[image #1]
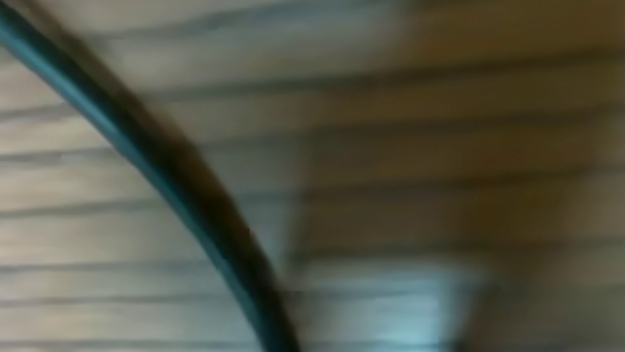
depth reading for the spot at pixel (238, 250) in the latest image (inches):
3.4
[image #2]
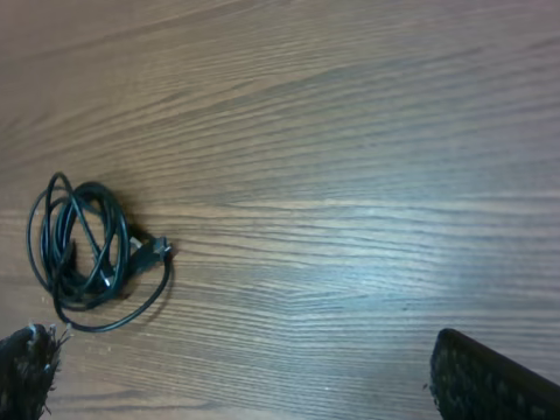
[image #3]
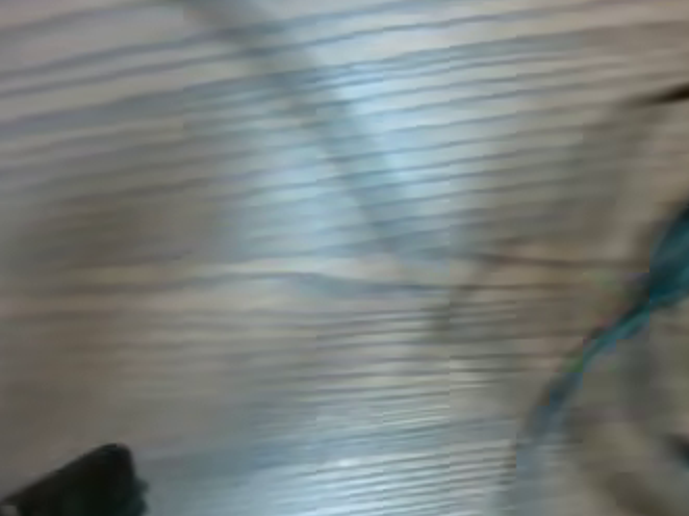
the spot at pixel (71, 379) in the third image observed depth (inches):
10.3
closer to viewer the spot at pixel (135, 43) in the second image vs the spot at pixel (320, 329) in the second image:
spot at pixel (320, 329) in the second image
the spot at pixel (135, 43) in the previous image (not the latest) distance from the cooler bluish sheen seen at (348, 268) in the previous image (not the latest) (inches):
13.3
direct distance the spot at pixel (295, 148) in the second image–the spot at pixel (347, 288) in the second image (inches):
4.9
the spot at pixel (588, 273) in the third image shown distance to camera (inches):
11.2
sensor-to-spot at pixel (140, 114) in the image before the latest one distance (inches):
15.2
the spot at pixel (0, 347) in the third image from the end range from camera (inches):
4.1
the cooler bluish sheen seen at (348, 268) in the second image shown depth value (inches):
11.5
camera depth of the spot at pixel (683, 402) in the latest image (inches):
11.8
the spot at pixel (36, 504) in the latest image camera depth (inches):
3.2
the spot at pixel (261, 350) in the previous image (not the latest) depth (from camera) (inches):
11.6
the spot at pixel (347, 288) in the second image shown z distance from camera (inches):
11.4
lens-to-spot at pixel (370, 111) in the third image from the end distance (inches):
2.9
